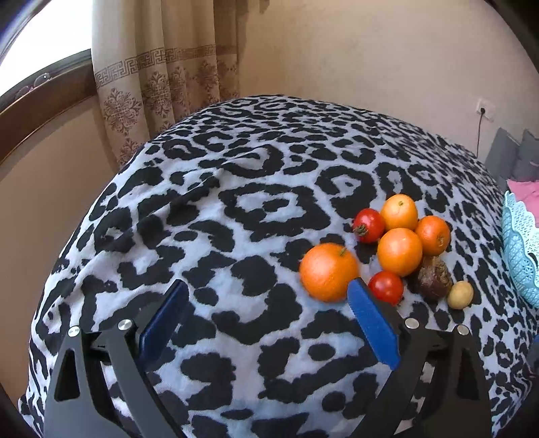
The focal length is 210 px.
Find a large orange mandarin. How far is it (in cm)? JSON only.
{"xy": [328, 267], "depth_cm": 12.1}
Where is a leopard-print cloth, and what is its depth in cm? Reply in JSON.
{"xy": [221, 204], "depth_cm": 18.8}
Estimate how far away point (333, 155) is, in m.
0.243
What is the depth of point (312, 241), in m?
0.165
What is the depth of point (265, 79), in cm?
96.5
